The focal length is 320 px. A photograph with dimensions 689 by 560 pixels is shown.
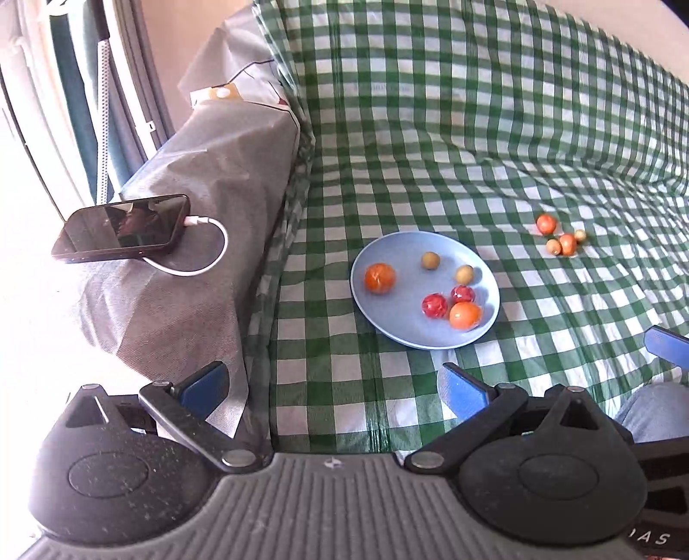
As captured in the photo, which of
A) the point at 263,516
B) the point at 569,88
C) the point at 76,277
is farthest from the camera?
the point at 569,88

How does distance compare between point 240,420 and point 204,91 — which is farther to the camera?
point 204,91

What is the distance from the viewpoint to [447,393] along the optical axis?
0.126 metres

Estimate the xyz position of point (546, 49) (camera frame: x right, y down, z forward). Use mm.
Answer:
(498, -560, 473)

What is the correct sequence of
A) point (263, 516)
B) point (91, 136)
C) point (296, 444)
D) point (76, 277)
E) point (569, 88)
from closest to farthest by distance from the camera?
point (263, 516) → point (76, 277) → point (296, 444) → point (569, 88) → point (91, 136)

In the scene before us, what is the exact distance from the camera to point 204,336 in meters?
0.260

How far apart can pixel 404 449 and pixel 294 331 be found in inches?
7.30

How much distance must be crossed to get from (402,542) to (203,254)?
0.901 ft

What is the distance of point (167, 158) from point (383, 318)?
0.349 meters

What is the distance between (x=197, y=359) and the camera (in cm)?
25.1

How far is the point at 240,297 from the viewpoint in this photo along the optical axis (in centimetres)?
31.9

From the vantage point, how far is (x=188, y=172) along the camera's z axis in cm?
33.8

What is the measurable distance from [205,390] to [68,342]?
0.627 ft

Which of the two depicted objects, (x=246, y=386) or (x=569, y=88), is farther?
(x=569, y=88)

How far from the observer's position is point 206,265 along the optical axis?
268 millimetres

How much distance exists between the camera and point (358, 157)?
2.114ft

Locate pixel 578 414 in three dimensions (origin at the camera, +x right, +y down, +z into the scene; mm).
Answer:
(75, 40, 72)

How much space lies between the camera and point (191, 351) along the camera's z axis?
24.9 cm

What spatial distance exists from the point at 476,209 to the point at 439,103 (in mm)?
279

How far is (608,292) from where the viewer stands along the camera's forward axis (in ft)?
1.306

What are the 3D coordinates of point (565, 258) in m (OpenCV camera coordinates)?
(0.399, -0.049, 0.453)

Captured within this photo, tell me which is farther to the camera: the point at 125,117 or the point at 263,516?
the point at 125,117

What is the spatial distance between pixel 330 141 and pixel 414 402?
1.838 feet
